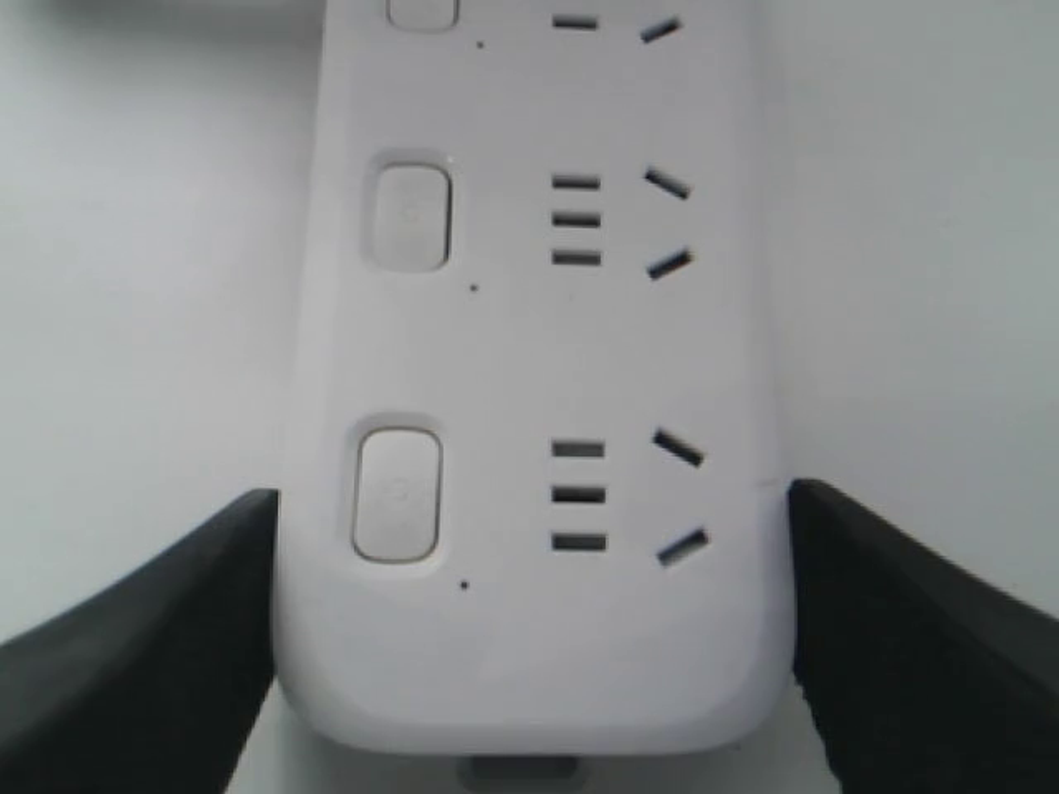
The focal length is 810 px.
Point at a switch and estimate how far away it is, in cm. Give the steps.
Pixel: (394, 521)
Edge pixels: (392, 561), (402, 429)
Apparent size = sqrt((402 - 392)**2 + (561 - 429)**2) = 132 px
True size ~ 1.6 cm
Depth = focal length * true size / apparent size = 810 * 1.6 / 132 = 9.8 cm
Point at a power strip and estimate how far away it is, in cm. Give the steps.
Pixel: (535, 558)
Edge pixels: (297, 377), (768, 377)
Apparent size = 768 - 297 = 471 px
True size ~ 6.2 cm
Depth = focal length * true size / apparent size = 810 * 6.2 / 471 = 10.7 cm
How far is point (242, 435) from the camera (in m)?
0.134
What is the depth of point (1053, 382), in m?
0.149
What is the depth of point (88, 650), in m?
0.075
